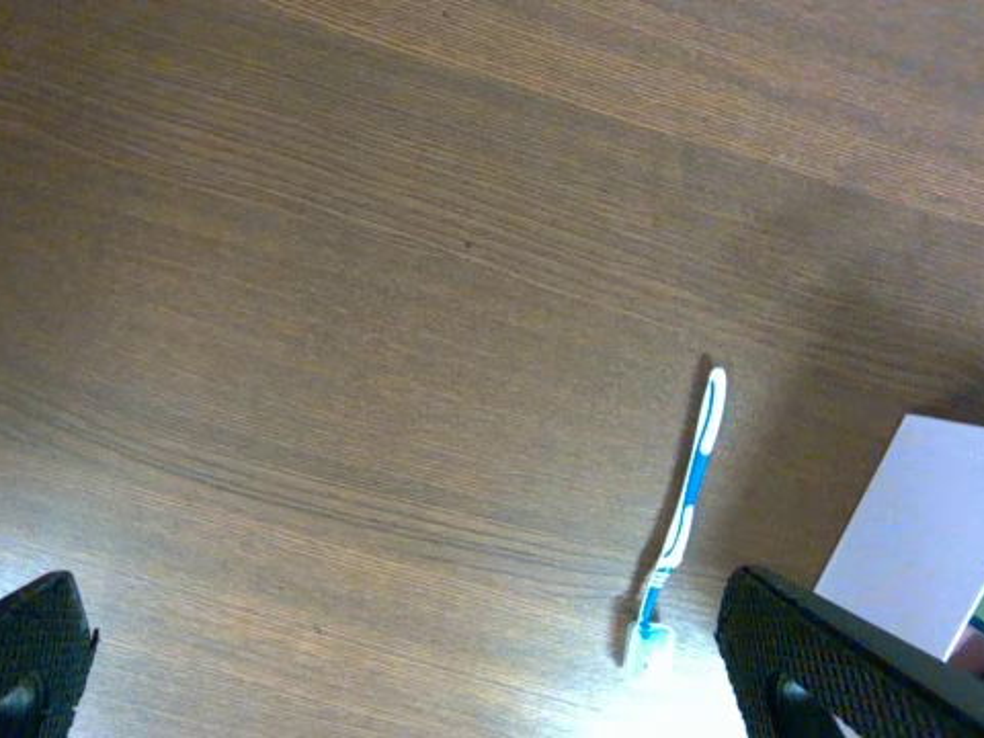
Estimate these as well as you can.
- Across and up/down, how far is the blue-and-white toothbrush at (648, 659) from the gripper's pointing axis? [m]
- right 0.140 metres / down 0.253 metres
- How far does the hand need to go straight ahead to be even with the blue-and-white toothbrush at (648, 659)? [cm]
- 20.5 centimetres
